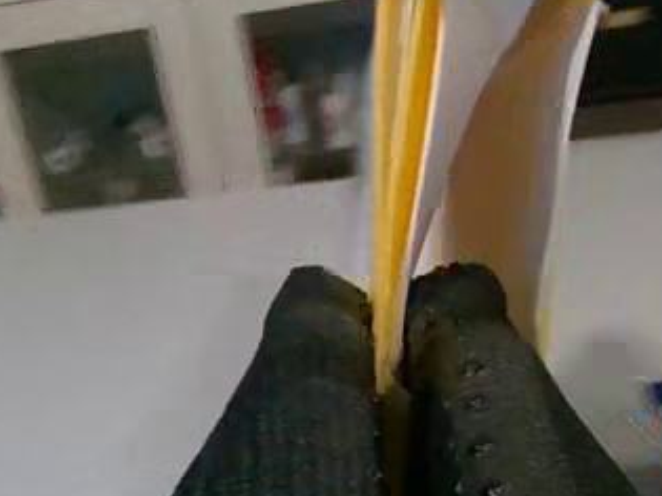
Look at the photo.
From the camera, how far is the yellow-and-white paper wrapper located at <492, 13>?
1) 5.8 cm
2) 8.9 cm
2
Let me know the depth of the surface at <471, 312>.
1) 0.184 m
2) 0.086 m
2
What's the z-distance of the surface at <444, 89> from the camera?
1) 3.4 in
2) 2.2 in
1
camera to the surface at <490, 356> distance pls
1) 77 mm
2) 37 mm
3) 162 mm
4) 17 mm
1
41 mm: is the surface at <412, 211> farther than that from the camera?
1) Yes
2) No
1
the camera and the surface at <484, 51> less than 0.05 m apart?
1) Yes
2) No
2
